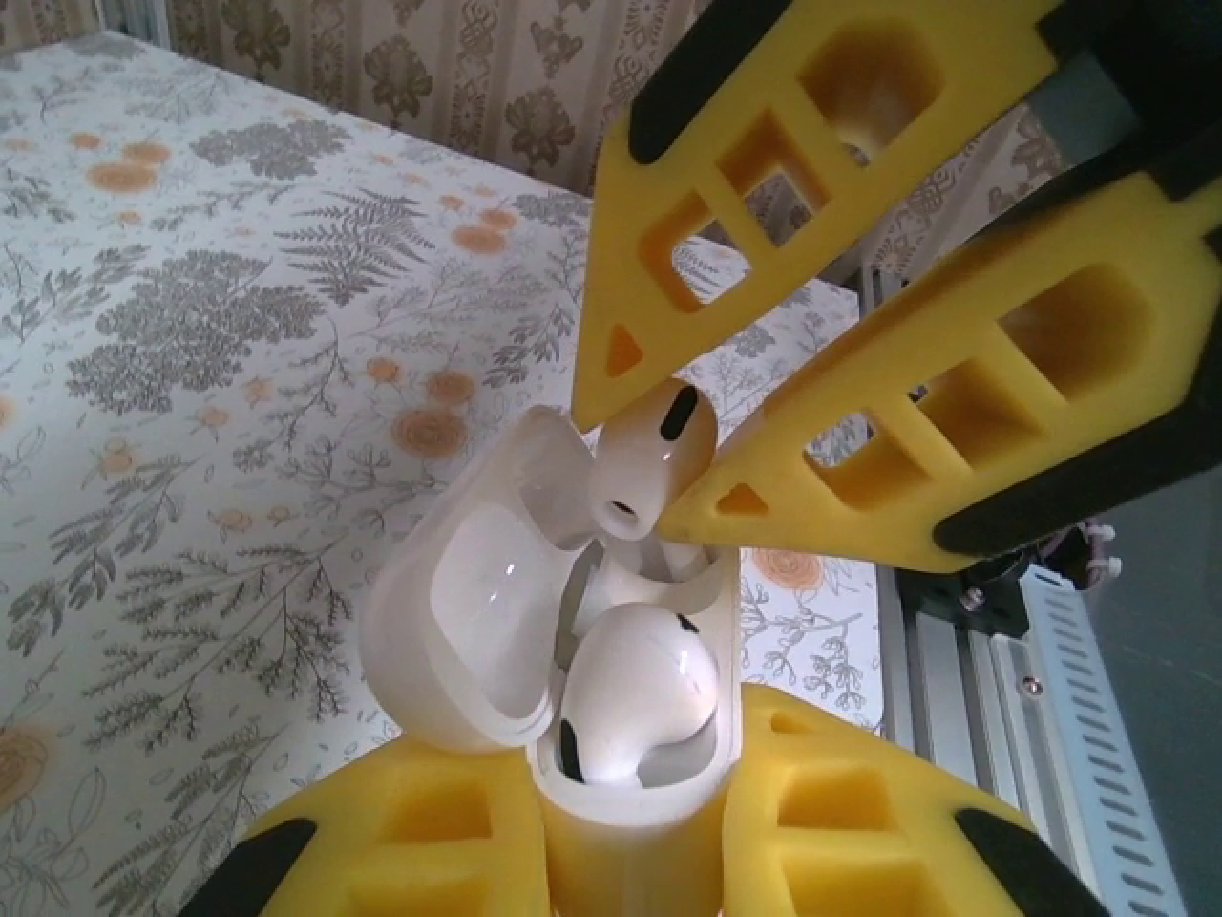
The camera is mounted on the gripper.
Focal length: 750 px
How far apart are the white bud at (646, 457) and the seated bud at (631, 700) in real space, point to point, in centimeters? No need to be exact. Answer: Around 3 centimeters
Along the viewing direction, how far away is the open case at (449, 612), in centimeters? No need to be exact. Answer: Around 7 centimeters
